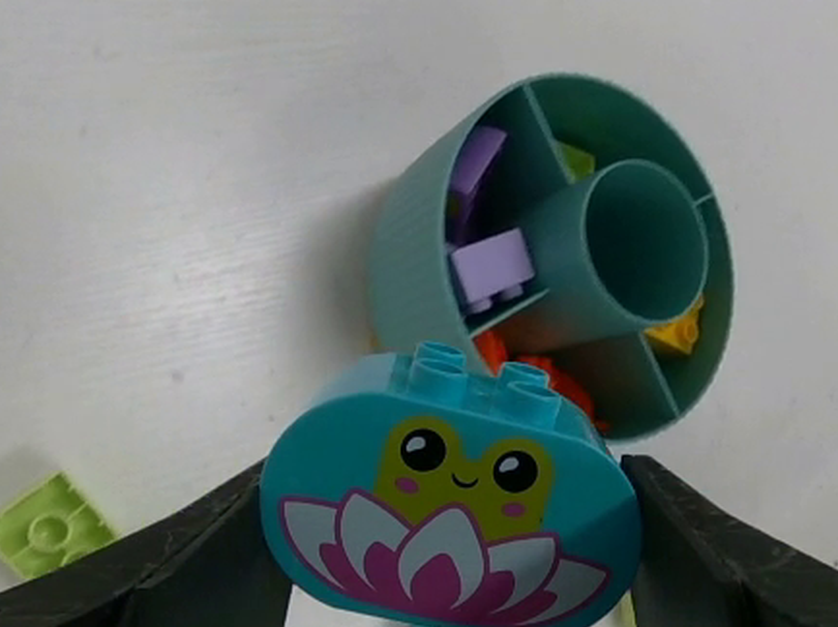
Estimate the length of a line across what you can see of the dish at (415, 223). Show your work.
True span: about 15.7 cm
Edges: (399, 177), (732, 310)
Span in pixels = sqrt((732 - 399)^2 + (310 - 177)^2) = 359 px
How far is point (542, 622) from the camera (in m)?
0.128
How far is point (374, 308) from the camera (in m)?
0.324
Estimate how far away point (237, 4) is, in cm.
32.8
